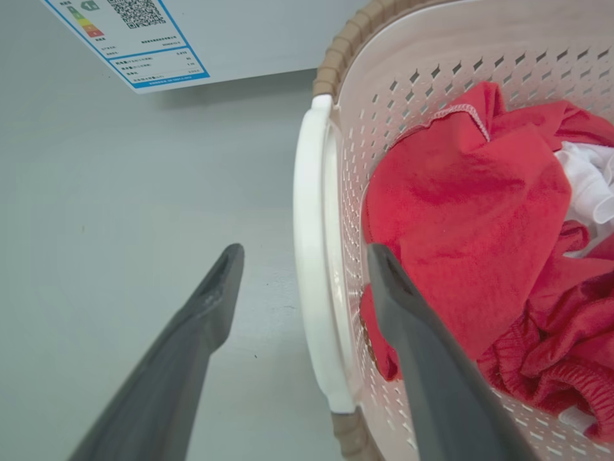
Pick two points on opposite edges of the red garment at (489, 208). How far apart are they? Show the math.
Real size: about 10.9 cm
Edge pixels: (391, 147), (551, 247)
Size in the image = sqrt((551 - 391)^2 + (247 - 147)^2) = 189 px
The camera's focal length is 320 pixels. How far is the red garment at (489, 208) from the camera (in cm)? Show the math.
Distance = focal length * real size / size in the image = 320 * 10.9 / 189 = 18.5 cm
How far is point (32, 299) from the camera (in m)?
0.305
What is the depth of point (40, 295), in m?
0.305
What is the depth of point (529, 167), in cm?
16.0
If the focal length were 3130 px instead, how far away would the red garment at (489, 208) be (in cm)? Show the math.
Distance = focal length * real size / size in the image = 3130 * 10.9 / 189 = 180.5 cm
